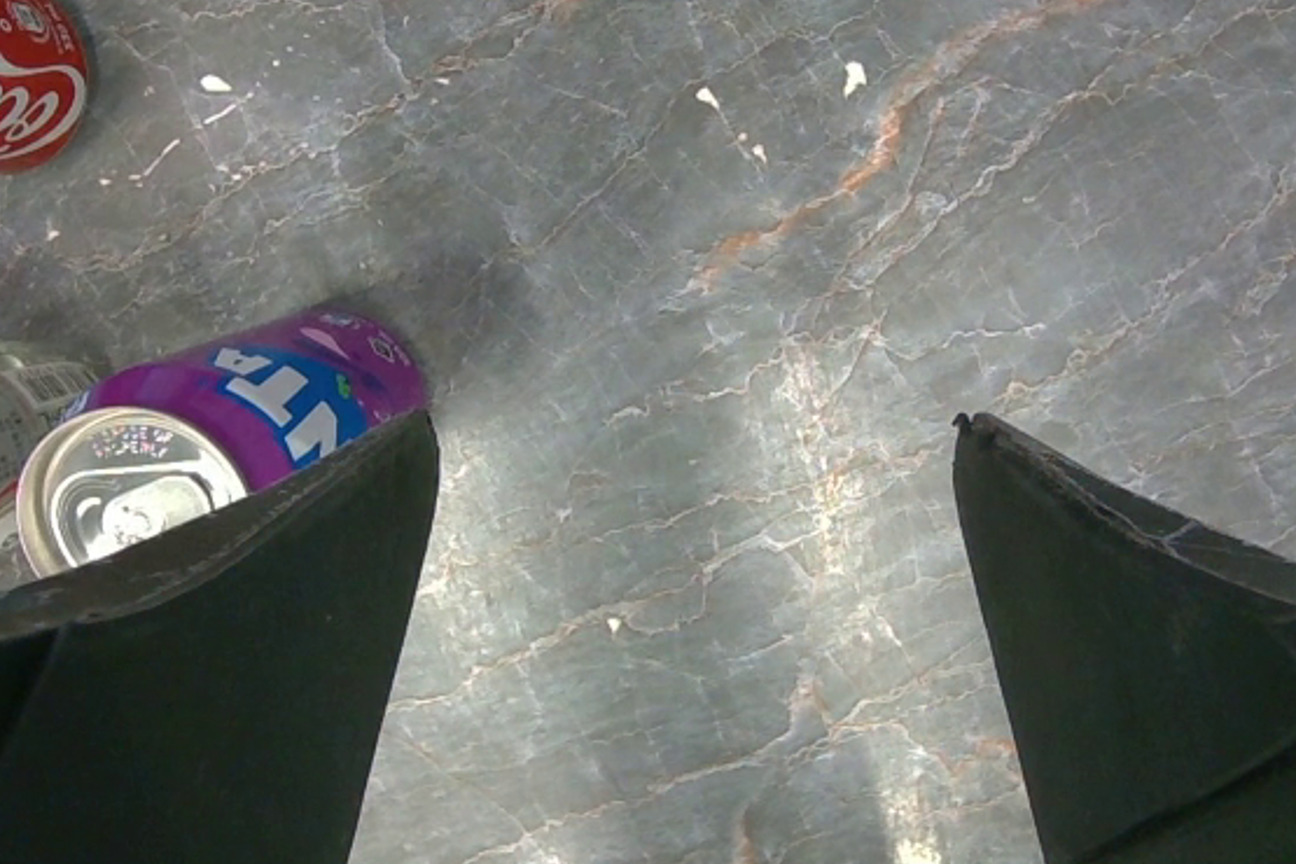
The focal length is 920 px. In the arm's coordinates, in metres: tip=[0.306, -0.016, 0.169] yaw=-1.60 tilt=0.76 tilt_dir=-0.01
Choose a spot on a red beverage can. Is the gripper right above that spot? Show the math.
Red beverage can: at (19, 57)
Where the gripper would land: (704, 329)
Error right in the picture ≈ -0.196 m
Error up in the picture ≈ 0.083 m
Picture right, in the arm's axes = (cos(yaw), sin(yaw)) = (cos(-1.60), sin(-1.60)) = (-0.029, -1.000)
Picture up, in the arm's axes = (-sin(yaw), cos(yaw)) = (1.000, -0.029)
Move = error right × picture right + error up × picture up = -0.196 × (-0.029, -1.000) + 0.083 × (1.000, -0.029) = (0.089, 0.194) m
Target = tip + move = (0.306, -0.016) + (0.089, 0.194) = (0.395, 0.178) m
Distance to move = √(0.089² + 0.194²) = 0.213 m
Lined up (within 0.02 m)? 0.213 ≥ 0.02, so no
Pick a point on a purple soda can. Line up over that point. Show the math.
Purple soda can: at (176, 437)
Where the gripper would land: (704, 329)
Error right in the picture ≈ -0.115 m
Error up in the picture ≈ -0.011 m
Picture right, in the arm's axes = (cos(yaw), sin(yaw)) = (cos(-1.60), sin(-1.60)) = (-0.029, -1.000)
Picture up, in the arm's axes = (-sin(yaw), cos(yaw)) = (1.000, -0.029)
Move = error right × picture right + error up × picture up = -0.115 × (-0.029, -1.000) + (-0.011) × (1.000, -0.029) = (-0.008, 0.115) m
Target = tip + move = (0.306, -0.016) + (-0.008, 0.115) = (0.298, 0.099) m
Distance to move = √((-0.008)² + 0.115²) = 0.115 m
Lined up already (within 0.02 m)? 0.115 ≥ 0.02, so no
